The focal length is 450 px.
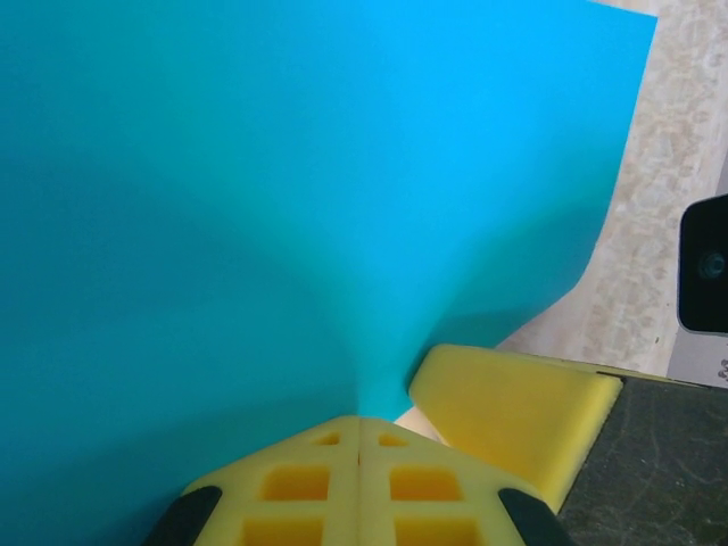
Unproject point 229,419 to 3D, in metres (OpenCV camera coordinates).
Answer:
(-0.021, 0.023, 0.072)

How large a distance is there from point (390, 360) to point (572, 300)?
125mm

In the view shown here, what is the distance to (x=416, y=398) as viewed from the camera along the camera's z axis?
103mm

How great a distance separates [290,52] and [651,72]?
0.21 metres

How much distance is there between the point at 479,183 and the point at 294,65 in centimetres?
5.7

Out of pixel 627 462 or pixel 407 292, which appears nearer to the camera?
pixel 627 462

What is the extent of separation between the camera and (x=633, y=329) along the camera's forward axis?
0.949ft

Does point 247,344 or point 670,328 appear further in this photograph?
point 670,328

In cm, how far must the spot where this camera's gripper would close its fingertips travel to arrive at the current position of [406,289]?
3.3

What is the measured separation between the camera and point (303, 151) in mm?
72

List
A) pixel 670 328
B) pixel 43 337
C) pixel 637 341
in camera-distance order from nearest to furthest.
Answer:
1. pixel 43 337
2. pixel 637 341
3. pixel 670 328

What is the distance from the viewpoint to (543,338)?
6.93 inches

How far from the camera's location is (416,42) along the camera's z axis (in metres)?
0.09

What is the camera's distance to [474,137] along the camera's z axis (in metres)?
0.10

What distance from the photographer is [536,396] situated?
78mm

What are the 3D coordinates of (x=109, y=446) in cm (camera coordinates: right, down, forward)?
(-3.4, 2.3, 6.0)

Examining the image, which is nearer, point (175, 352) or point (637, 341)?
point (175, 352)

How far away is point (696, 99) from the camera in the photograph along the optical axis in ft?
0.91

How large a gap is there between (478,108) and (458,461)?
0.07 m

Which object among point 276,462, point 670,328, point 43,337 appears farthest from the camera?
point 670,328

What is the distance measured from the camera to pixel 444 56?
90 millimetres

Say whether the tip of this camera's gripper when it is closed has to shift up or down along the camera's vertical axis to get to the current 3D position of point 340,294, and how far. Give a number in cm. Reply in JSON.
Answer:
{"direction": "up", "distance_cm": 3.1}

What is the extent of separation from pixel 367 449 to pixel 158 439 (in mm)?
33

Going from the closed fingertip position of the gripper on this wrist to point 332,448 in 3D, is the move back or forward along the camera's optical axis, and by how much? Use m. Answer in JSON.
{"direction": "back", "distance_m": 0.018}

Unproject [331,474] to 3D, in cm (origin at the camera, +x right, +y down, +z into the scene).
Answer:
(-0.4, 3.0, 6.8)

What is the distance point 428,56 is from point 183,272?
0.204 feet

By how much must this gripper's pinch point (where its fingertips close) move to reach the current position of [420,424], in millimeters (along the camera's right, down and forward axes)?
(17, 6, 29)
